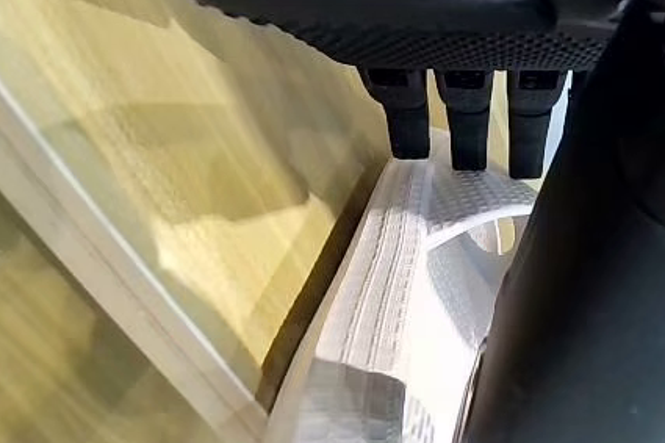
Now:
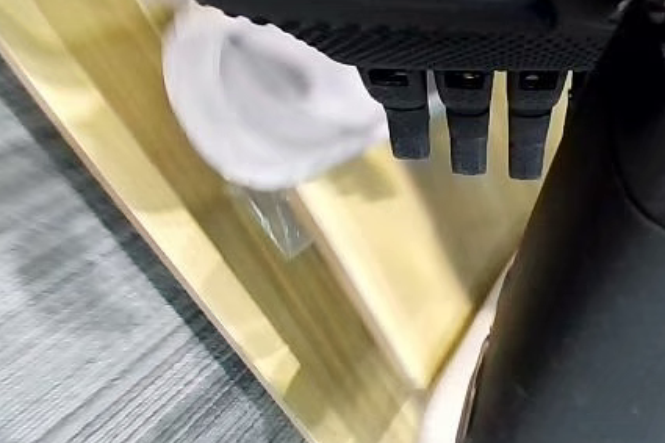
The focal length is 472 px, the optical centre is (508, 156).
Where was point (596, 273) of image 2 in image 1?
on the gripper
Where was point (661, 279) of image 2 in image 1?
on the gripper
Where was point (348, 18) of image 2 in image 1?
on the gripper
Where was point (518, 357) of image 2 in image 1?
on the gripper
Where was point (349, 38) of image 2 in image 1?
on the gripper
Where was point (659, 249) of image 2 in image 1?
on the gripper
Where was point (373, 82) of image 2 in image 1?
on the gripper
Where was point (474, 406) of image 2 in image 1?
on the gripper
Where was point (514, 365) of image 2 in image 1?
on the gripper
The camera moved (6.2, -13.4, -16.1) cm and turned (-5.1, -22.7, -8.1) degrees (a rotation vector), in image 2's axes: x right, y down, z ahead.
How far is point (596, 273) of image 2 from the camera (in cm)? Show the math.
Match in image 1: it moves with the camera, so can't triangulate
Depth by eye ≈ 6.1 cm
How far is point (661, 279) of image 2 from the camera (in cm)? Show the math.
Match in image 1: it moves with the camera, so can't triangulate
Depth by eye ≈ 5.8 cm
